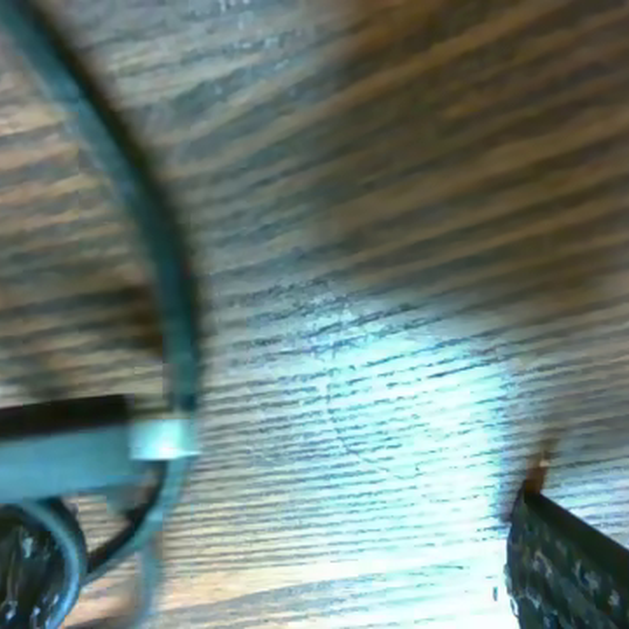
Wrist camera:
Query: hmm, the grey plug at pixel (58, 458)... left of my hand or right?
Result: left
